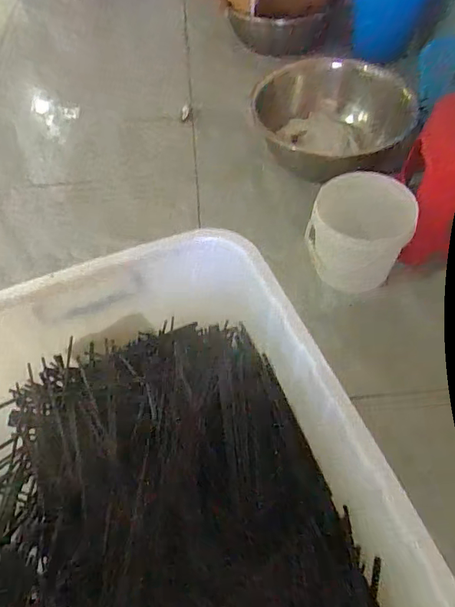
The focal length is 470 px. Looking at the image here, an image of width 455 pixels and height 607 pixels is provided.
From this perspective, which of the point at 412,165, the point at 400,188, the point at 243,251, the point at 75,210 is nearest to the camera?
the point at 243,251

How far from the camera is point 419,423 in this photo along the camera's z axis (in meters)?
0.933

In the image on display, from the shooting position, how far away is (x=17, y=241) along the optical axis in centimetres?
129.7

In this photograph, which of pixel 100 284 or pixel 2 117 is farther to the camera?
pixel 2 117

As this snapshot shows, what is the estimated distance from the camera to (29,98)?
1.712m

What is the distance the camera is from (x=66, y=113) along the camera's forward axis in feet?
5.299

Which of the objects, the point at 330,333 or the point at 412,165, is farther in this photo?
the point at 412,165

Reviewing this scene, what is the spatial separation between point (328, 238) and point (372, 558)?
67.5cm

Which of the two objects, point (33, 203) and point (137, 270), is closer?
point (137, 270)

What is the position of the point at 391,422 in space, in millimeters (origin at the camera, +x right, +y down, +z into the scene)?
(335, 244, 953)

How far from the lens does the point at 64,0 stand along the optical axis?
227.5 cm

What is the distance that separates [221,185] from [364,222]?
1.962 feet

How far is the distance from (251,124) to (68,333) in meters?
1.074

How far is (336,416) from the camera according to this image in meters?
0.567

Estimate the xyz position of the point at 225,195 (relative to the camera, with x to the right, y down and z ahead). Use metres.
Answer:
(-0.007, -0.344, 1.478)

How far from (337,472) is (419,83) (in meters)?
1.157

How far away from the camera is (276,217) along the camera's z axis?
4.648 feet

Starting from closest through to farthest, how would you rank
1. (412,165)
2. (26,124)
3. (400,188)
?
(400,188) → (412,165) → (26,124)

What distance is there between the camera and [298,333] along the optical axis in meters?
0.638

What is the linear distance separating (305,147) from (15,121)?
1083 mm

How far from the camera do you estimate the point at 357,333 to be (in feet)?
3.539

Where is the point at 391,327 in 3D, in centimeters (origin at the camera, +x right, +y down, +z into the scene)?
(37.5, 5.6, 106.7)

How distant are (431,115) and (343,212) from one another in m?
0.348
